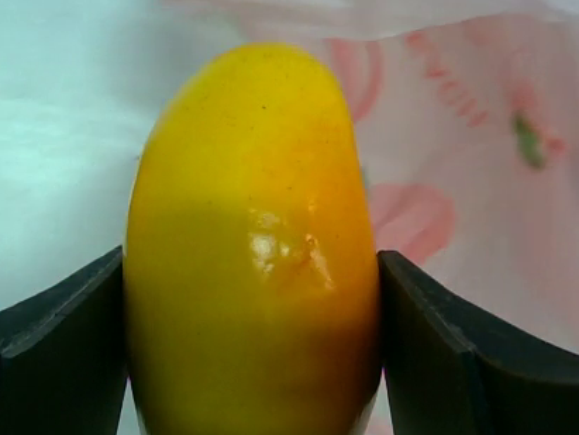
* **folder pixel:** Folder not found.
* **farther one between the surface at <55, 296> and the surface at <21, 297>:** The surface at <21, 297>.
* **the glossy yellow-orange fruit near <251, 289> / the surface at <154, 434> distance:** 4.1 cm.
